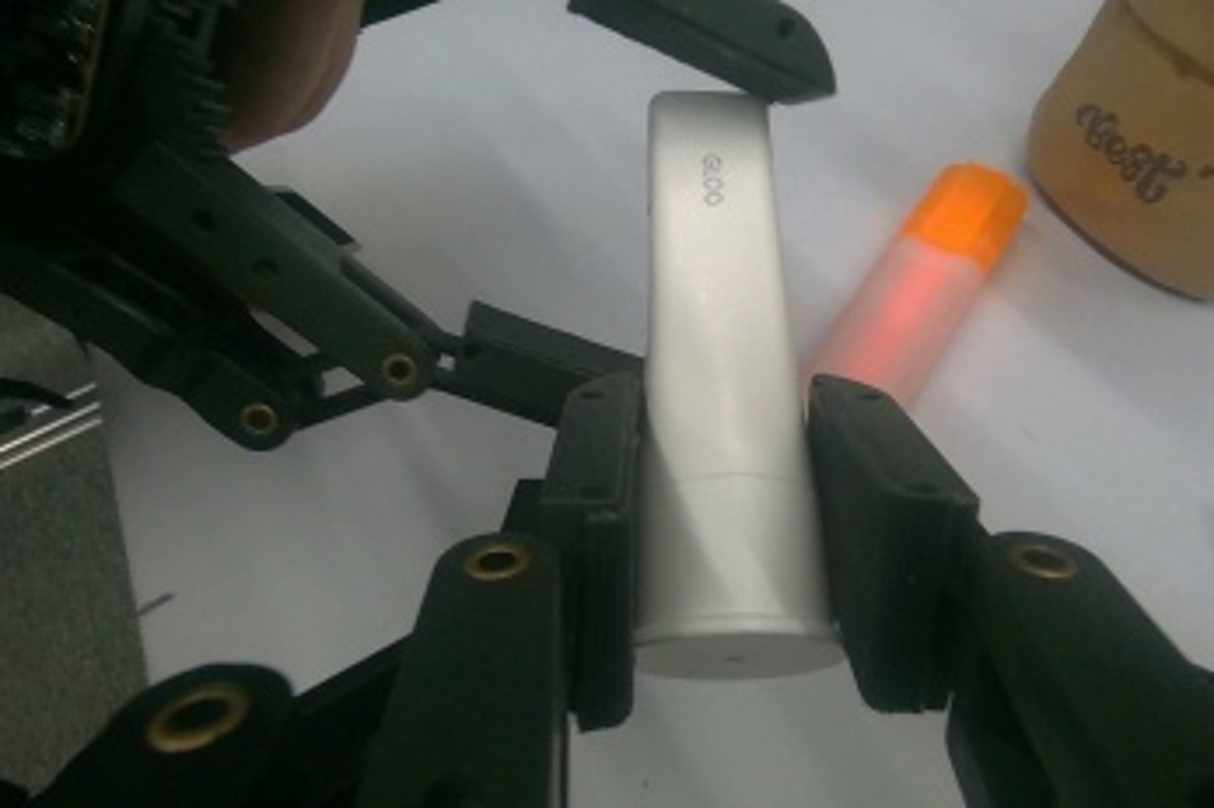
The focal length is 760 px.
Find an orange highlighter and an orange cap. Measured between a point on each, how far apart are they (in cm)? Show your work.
Orange highlighter: at (900, 320), depth ≈ 19.1 cm
Orange cap: at (967, 215), depth ≈ 20.5 cm
Difference in the image plane ≈ 3.8 cm
Depth difference = 20.5 − 19.1 = 1.4 cm
Straight-line distance = √(difference in the image plane² + depth difference²) = √(3.8² + 1.4²) = 4.0 cm
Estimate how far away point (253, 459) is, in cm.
20.1
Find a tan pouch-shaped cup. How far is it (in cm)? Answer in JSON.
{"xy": [1205, 141], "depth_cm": 17.2}
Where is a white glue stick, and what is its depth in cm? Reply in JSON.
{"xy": [729, 599], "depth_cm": 7.2}
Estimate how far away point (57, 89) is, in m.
0.101
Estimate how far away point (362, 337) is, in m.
0.116
